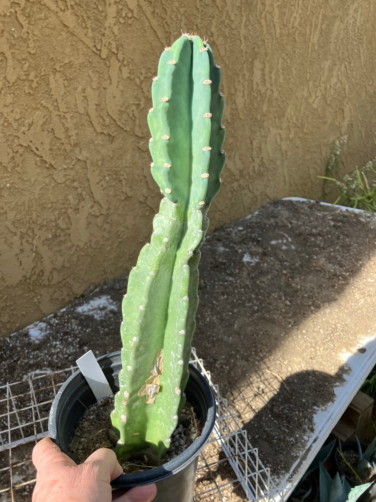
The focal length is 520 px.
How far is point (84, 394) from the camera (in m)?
0.56
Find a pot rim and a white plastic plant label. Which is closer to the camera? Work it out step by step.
Pot rim: at (173, 462), depth ≈ 47.5 cm
White plastic plant label: at (94, 375), depth ≈ 55.7 cm
Comparison: 47.5 < 55.7
Closer: pot rim
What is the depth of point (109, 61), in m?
0.82
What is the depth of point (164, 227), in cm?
46.0
